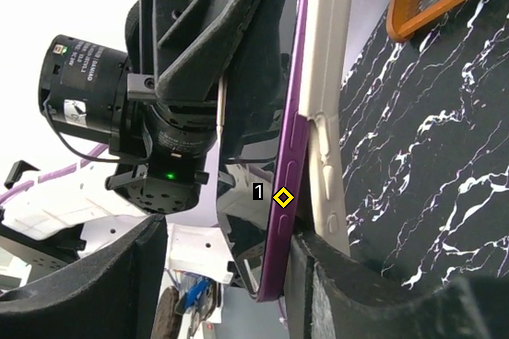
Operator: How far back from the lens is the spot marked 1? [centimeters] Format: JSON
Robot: {"estimate_cm": 11.5}
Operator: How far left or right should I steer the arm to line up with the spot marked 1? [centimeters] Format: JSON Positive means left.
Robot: {"left_cm": -1.9}
